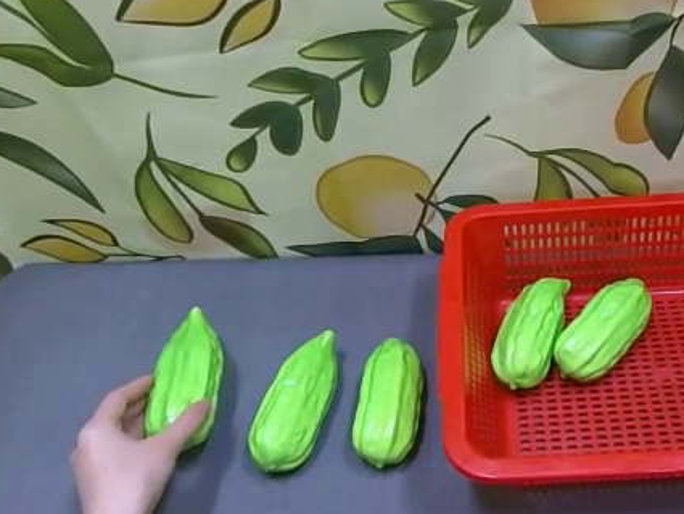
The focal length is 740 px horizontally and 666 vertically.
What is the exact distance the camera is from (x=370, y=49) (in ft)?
1.812

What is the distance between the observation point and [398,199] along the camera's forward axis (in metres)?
0.693

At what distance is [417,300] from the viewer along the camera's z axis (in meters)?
0.716

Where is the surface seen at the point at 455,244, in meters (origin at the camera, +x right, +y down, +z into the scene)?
(0.094, -0.011, 0.613)

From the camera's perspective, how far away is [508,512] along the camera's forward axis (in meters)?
0.544

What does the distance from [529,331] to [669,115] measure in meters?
0.227

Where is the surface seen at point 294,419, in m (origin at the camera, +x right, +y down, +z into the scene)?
(-0.034, 0.137, 0.593)

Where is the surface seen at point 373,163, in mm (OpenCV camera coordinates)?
(28, -91, 661)

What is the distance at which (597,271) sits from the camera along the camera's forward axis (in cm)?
68.2

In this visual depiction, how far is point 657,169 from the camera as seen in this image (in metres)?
0.617

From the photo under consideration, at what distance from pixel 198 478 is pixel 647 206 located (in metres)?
0.453

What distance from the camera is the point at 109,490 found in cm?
51.5

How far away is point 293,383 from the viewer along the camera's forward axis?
0.614 m

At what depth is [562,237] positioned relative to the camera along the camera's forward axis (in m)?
0.725

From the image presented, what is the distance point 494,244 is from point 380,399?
0.573 feet

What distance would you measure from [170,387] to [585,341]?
32.3cm
